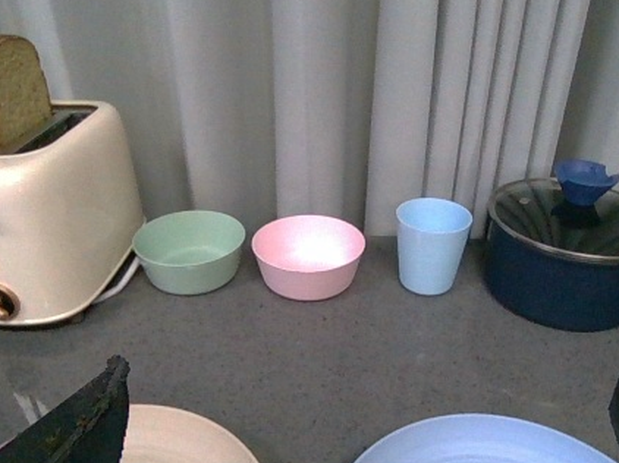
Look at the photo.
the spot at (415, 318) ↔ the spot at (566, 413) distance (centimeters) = 16.2
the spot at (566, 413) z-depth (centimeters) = 45.9
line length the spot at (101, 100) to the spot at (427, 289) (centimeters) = 41.8
